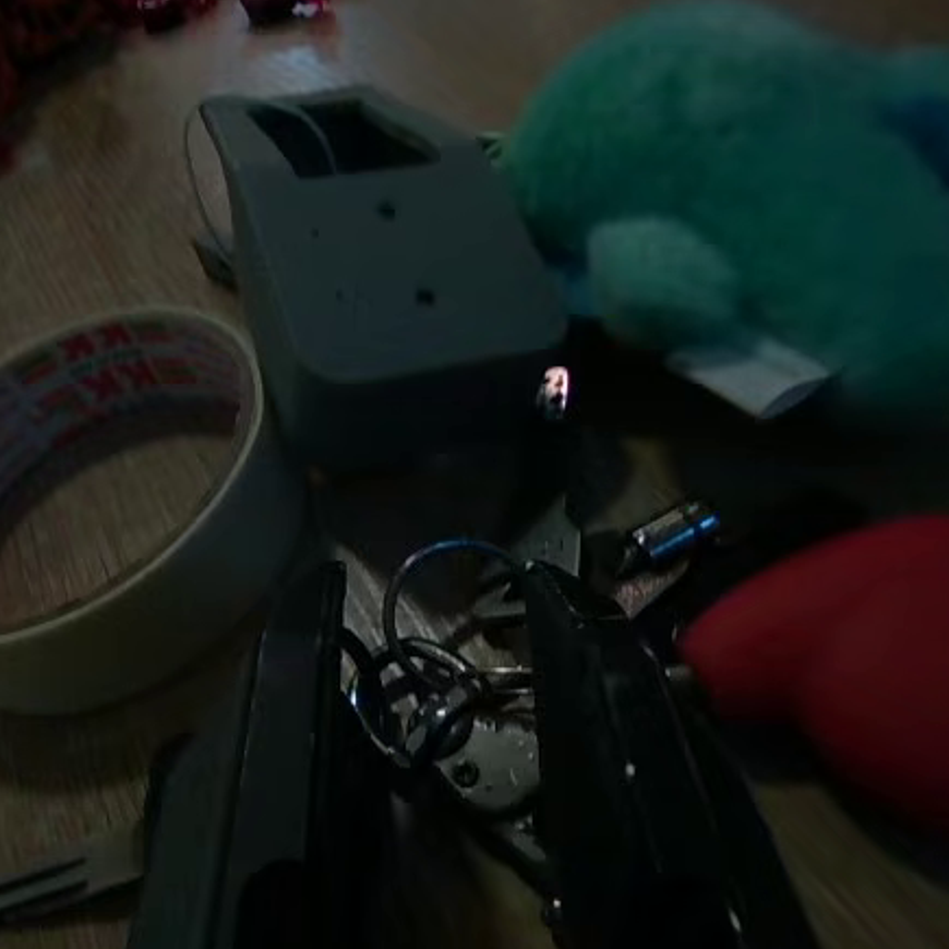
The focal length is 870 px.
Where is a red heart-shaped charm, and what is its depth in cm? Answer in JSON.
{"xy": [908, 666], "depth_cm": 9.8}
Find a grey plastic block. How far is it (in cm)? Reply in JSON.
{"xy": [374, 260], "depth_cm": 14.5}
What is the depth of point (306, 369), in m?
0.14
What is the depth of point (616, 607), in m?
0.10
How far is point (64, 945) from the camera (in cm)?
12.6
